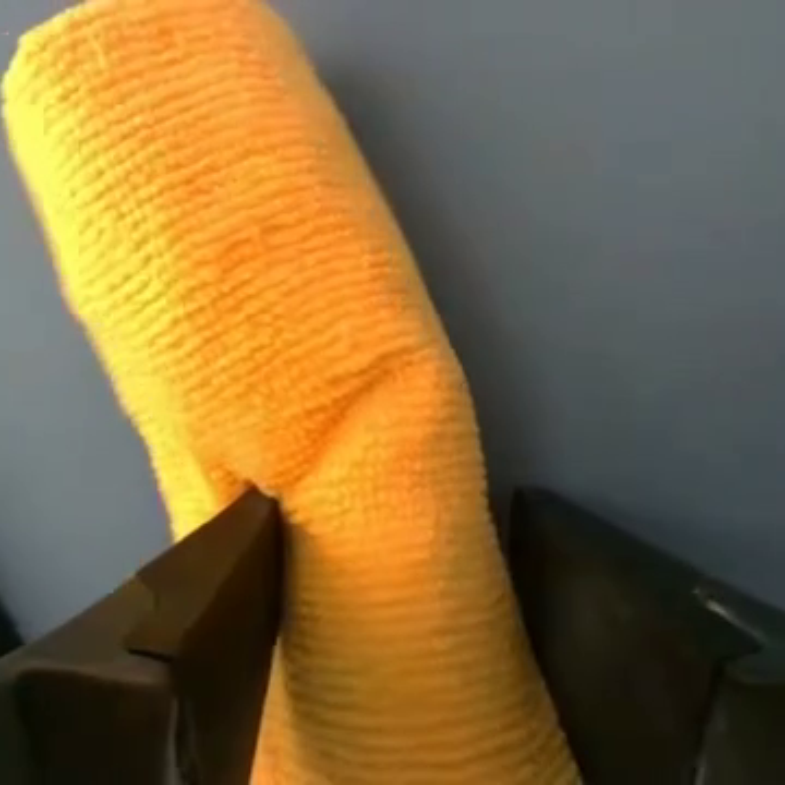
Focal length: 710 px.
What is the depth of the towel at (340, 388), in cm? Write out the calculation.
True size ≈ 4.4 cm
Edges: (153, 461), (450, 347)
Size in the image = √((450 - 153)² + (461 - 347)²) = 318 px
Distance = focal length × true size / size in the image = 710 × 4.4 / 318 = 9.8 cm
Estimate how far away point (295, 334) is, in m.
0.09
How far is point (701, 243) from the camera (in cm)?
8.3
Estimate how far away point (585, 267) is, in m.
0.09
